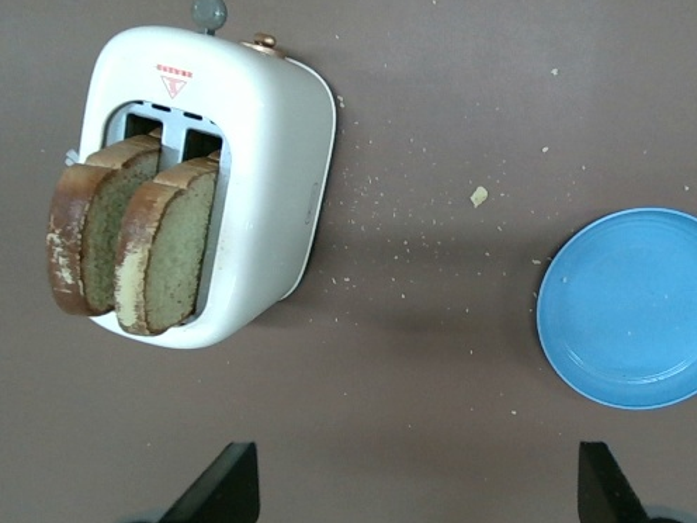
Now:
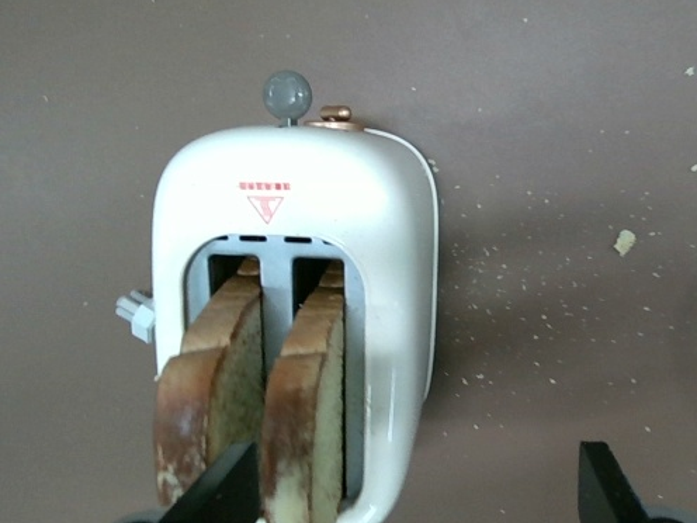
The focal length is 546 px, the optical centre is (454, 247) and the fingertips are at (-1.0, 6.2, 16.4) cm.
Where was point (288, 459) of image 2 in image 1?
[135, 242]
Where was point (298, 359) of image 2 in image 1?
[162, 185]
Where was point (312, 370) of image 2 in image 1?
[168, 193]
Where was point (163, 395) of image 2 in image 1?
[61, 183]
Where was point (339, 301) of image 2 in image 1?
[213, 166]
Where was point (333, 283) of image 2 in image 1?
[218, 158]
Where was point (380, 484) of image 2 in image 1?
[218, 307]
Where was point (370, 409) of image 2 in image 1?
[220, 250]
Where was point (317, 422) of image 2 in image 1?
[163, 228]
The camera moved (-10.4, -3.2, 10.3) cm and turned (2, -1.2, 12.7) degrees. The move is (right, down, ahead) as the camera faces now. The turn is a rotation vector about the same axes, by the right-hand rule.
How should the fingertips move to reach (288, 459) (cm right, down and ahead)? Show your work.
Same point in image 1: (135, 242)
Lens distortion: small
Corrected for the turn = (135, 242) rotated by (-2, 1.2, -12.7) degrees = (158, 329)
Parallax in x = 158 − 288 = -130 px
Pixels from centre = 158 − 454 = -296 px
Depth = (focal length × move right − pixels from centre × move ahead) / parallax = (546 × (-10.4) − (-296) × 10.3) / (-130) = (-5678.4 − (-3048.8)) / (-130) = -2629.6 / (-130) = 20.2 cm
Right of the camera = (x − centre x) × depth / focal length = (288 − 454) × 20.2 / 546 = -6.1 cm
Down from the camera = (y − centre y) × depth / focal length = (459 − 247) × 20.2 / 546 = 7.8 cm
Offset = (right, down, depth) − fingertips = (-6.1, 7.8, 20.2) − (-1.0, 6.2, 16.4) = (-5.1, 1.6, 3.8) cm
Would closing now pinch that exact spot? no
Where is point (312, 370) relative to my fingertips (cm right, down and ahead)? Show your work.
Same point in image 1: (168, 193)
Lens distortion: small
Corrected for the turn = (168, 193) rotated by (-2, 1.2, -12.7) degrees = (180, 275)
Parallax in x = 180 − 312 = -132 px
Pixels from centre = 180 − 454 = -274 px
Depth = (focal length × move right − pixels from centre × move ahead) / parallax = (546 × (-10.4) − (-274) × 10.3) / (-132) = (-5678.4 − (-2822.2)) / (-132) = -2856.2 / (-132) = 21.6 cm
Right of the camera = (x − centre x) × depth / focal length = (312 − 454) × 21.6 / 546 = -5.6 cm
Down from the camera = (y − centre y) × depth / focal length = (370 − 247) × 21.6 / 546 = 4.9 cm
Offset = (right, down, depth) − fingertips = (-5.6, 4.9, 21.6) − (-1.0, 6.2, 16.4) = (-4.6, -1.3, 5.2) cm
Would closing now pinch that exact spot? no
